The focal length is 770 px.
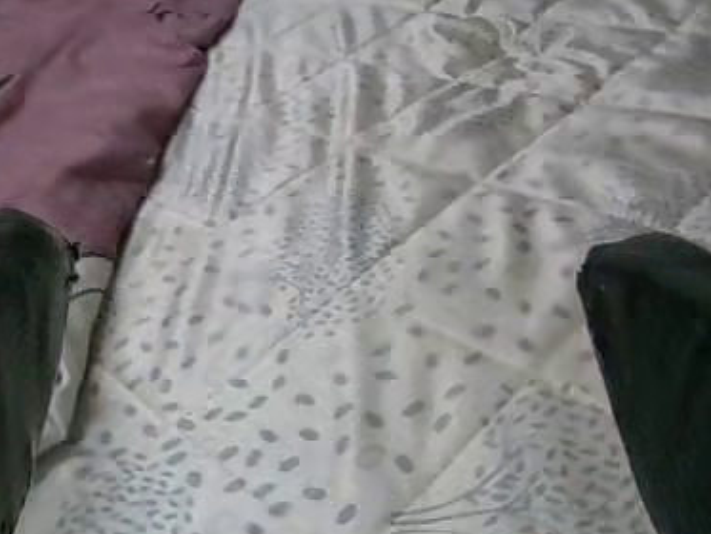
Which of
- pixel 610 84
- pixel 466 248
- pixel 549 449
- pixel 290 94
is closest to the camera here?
pixel 549 449

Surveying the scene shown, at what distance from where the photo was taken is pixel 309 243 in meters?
0.40

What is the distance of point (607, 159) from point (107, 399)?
0.27 m

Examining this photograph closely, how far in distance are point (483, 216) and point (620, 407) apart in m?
0.29

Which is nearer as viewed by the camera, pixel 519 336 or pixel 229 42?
pixel 519 336

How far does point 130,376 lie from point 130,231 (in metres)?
0.12

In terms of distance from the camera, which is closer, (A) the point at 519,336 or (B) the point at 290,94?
(A) the point at 519,336

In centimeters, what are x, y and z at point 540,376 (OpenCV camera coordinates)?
(6.8, 4.1, 30.3)

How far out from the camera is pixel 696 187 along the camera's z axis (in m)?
0.37

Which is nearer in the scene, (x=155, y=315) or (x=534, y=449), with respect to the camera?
(x=534, y=449)

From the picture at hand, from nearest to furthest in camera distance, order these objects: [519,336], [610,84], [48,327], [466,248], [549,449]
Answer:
[48,327] → [549,449] → [519,336] → [466,248] → [610,84]

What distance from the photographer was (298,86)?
55.7 centimetres

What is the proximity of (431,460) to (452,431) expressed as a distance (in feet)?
0.05

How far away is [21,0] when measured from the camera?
2.771 ft

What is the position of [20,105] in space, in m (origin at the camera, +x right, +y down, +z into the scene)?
(-0.269, -0.128, 0.592)

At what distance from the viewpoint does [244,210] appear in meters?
0.44

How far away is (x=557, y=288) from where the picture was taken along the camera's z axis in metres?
0.34

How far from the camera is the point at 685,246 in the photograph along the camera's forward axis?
3.75 inches

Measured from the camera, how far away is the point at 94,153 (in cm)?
45.5

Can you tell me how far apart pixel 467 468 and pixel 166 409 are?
12.9 centimetres

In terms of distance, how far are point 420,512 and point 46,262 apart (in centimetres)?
20.8

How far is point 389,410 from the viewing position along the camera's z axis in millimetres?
305

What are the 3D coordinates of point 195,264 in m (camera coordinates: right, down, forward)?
(-0.085, -0.001, 0.407)
